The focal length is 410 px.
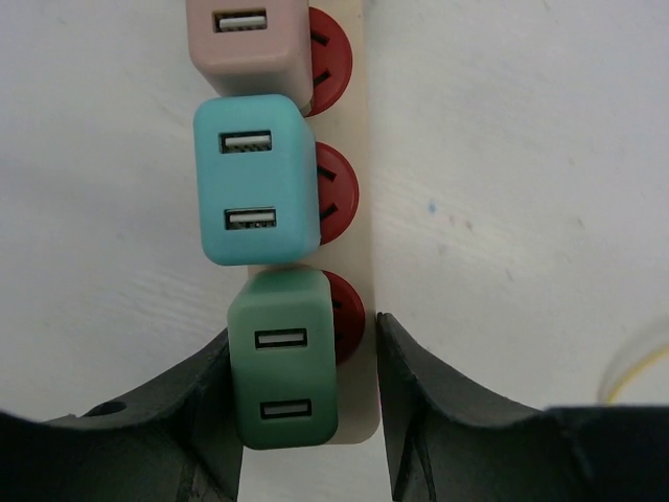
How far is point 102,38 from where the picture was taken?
0.16 m

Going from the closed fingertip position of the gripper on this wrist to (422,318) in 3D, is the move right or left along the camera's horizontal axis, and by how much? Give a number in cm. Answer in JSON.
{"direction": "right", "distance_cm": 4.4}

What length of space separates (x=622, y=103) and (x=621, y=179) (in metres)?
0.03

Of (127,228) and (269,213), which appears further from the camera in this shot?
(127,228)

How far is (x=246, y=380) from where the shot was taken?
96 mm

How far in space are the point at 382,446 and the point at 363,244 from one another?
0.10 meters

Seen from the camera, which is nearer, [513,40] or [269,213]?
[269,213]

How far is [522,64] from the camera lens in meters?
0.17

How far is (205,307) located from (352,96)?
0.10m

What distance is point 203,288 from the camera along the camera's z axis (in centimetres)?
17.0

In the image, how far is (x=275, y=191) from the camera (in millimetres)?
93

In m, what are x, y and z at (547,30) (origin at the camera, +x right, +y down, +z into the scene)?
(0.089, -0.096, 0.174)

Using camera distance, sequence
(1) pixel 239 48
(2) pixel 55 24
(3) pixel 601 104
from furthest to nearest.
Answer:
(3) pixel 601 104, (2) pixel 55 24, (1) pixel 239 48

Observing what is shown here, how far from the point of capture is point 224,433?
9.8cm

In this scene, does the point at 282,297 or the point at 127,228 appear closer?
the point at 282,297

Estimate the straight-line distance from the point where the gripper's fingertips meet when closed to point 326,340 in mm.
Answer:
53

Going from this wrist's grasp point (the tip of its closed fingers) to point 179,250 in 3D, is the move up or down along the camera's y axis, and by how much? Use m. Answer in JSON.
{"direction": "up", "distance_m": 0.026}

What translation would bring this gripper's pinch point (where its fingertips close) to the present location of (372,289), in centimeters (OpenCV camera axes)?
(1.9, -1.2, -0.4)

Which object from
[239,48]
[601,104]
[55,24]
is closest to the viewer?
[239,48]

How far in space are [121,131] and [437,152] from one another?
130mm

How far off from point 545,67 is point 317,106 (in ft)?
0.36

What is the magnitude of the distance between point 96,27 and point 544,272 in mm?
213

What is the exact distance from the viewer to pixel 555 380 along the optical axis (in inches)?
7.42

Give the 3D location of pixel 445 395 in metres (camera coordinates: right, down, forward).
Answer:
(0.020, 0.028, 0.079)

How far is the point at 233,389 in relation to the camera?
101 millimetres

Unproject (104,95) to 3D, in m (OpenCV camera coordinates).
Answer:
(-0.094, -0.063, 0.160)

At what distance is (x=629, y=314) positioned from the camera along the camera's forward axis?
0.19 metres
